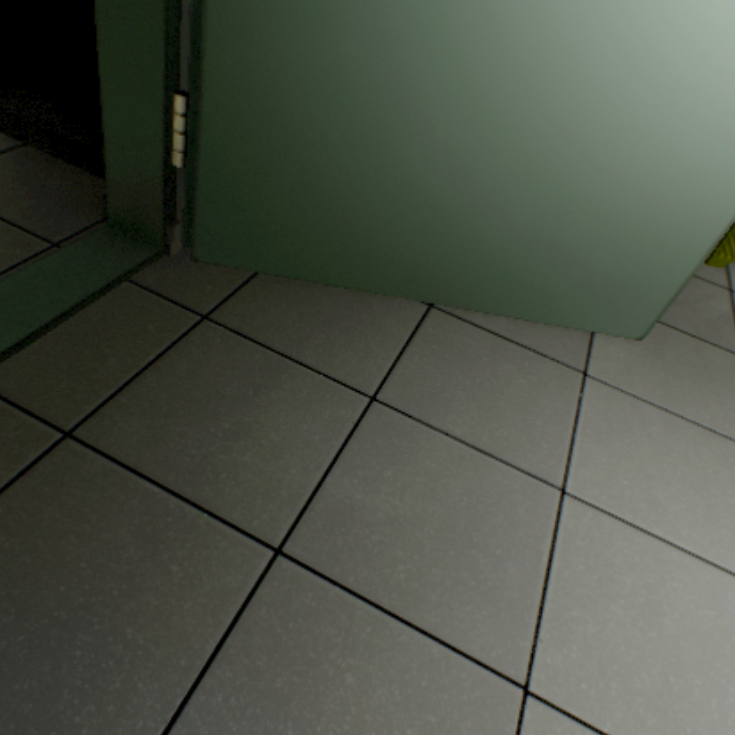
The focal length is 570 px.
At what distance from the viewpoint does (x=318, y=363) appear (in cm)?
149

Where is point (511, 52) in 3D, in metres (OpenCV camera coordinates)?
(0.31, -0.69, 1.33)

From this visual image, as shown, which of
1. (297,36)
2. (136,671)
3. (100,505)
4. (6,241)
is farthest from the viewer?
(6,241)

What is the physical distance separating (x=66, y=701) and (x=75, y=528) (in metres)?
0.29

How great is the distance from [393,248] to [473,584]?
36.4 inches

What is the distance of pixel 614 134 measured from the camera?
57.7 inches

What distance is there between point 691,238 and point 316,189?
3.42 ft

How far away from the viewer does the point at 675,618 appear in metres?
1.20

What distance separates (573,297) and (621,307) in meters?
0.16

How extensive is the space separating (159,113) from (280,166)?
0.32 m

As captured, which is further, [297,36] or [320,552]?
[297,36]

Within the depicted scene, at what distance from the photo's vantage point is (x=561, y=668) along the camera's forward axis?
105cm

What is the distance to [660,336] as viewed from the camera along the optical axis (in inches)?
80.4

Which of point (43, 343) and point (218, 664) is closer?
point (218, 664)

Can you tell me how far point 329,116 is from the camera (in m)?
1.39

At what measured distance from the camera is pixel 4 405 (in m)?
1.14

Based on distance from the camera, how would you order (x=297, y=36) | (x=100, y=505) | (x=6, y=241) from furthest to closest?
(x=6, y=241) > (x=297, y=36) > (x=100, y=505)

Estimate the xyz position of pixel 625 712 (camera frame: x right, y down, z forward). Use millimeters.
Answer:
(451, 612, 1024)

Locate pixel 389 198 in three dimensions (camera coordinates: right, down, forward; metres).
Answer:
(0.05, -0.44, 1.54)

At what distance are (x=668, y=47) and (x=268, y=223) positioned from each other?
1001 millimetres

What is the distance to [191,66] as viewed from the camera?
4.42 feet

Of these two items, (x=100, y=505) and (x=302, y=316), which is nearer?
(x=100, y=505)

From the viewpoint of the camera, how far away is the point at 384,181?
1.50 metres
